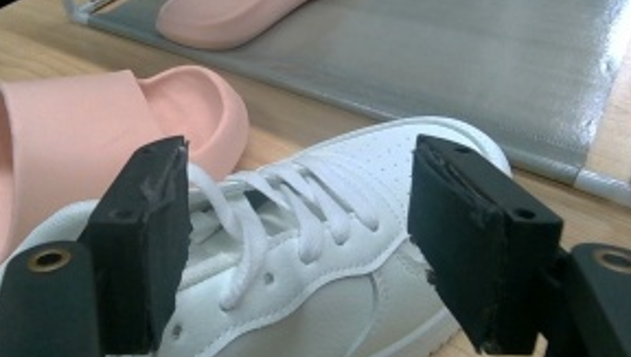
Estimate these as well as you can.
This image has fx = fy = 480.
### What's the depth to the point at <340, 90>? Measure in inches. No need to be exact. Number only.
13

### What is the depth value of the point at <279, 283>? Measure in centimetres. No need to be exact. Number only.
14

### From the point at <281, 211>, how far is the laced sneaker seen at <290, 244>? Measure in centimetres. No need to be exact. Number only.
2

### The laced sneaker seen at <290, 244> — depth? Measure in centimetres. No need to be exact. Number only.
15

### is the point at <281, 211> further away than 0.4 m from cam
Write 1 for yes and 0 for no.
0

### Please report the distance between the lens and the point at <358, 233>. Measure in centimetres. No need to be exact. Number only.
16

